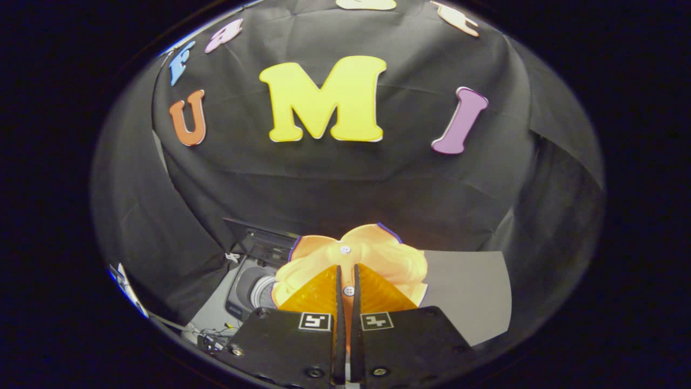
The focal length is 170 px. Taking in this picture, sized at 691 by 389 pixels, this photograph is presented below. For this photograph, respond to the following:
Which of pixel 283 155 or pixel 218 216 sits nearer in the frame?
pixel 283 155

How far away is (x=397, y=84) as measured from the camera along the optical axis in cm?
35.7

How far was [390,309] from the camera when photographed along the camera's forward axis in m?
0.073

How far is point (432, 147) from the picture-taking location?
1.614ft

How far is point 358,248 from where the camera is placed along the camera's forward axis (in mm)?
140

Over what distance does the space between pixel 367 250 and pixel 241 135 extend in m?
0.649

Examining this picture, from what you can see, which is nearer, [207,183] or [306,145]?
[306,145]

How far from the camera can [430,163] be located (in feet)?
1.772

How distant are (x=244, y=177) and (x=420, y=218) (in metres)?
0.831

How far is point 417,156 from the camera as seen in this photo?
1.725 ft

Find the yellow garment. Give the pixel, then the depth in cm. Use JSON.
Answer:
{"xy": [372, 256], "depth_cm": 13.5}

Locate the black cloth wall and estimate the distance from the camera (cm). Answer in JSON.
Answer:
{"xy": [345, 183], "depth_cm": 65.0}

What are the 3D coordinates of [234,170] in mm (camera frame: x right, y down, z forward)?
(-529, -137, 654)

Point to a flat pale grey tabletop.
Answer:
[469,294]

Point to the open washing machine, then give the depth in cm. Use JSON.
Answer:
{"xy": [253, 289], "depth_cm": 48.1}

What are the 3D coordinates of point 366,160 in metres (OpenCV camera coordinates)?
(0.054, -0.138, 0.562)

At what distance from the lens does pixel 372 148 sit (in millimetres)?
525

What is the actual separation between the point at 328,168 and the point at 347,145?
0.129 meters

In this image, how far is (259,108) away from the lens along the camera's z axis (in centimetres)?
43.3

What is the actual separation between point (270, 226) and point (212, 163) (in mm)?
543

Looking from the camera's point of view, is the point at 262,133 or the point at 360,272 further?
the point at 262,133
